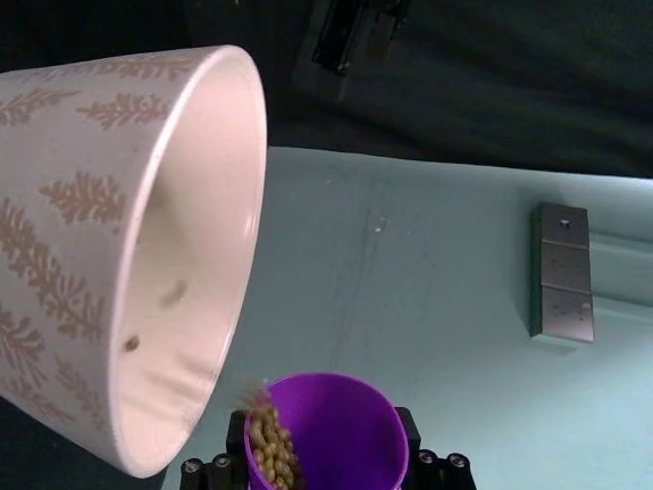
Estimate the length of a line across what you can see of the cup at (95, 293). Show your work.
Actual span ≈ 10.1 cm
Edge pixels: (95, 60), (95, 454)
Span in pixels = 454 − 60 = 394 px
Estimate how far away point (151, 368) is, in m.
0.175
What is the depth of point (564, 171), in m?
0.828
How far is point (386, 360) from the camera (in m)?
0.753
